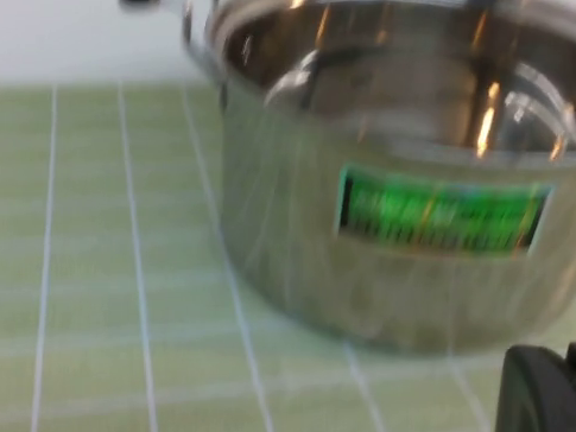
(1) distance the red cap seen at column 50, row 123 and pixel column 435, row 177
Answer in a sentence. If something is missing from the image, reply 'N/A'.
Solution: N/A
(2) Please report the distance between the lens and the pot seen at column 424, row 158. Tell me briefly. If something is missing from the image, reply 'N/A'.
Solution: About 11.3 in from the camera.
